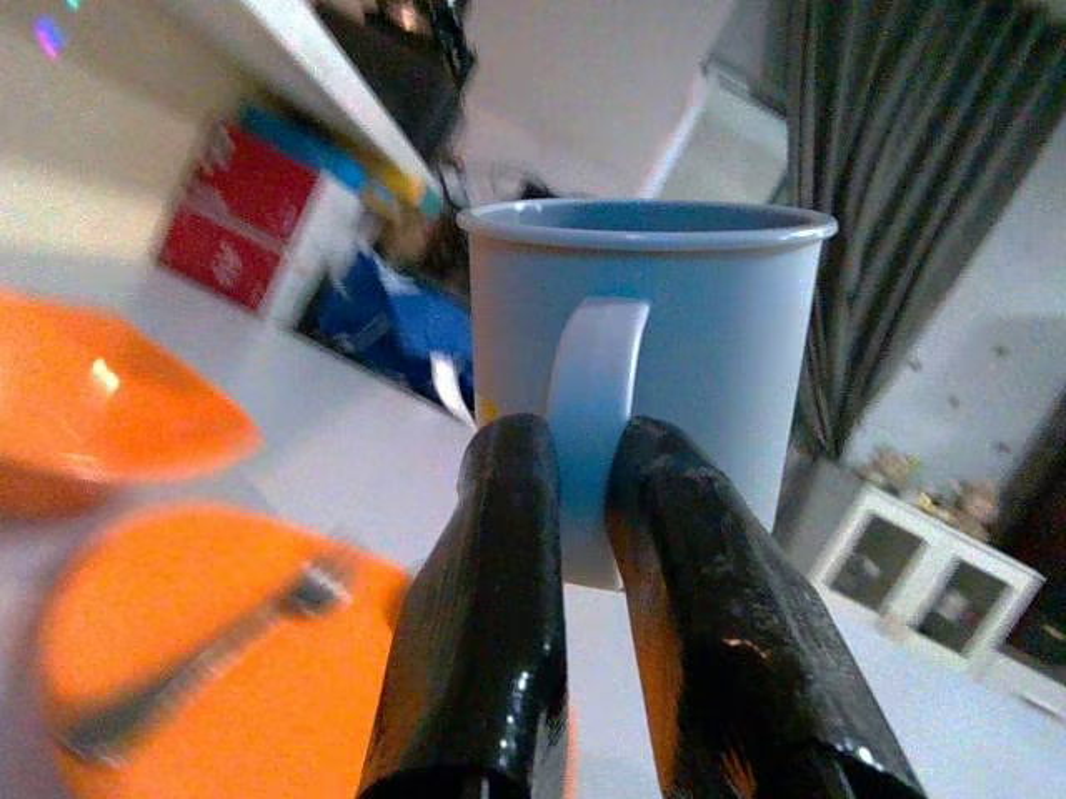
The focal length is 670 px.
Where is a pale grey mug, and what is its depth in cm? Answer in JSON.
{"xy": [620, 308], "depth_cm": 10.8}
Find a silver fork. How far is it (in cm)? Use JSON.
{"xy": [105, 728], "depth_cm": 18.4}
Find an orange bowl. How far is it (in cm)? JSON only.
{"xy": [79, 398], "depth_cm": 35.8}
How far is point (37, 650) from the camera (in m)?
0.21
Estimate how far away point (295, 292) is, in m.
0.90
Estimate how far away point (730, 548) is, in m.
0.07
